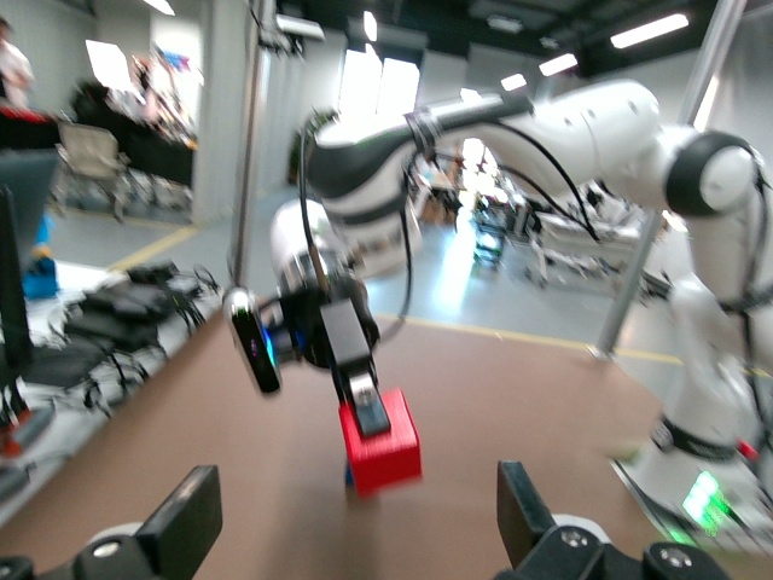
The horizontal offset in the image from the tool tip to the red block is 0.005 metres to the right.
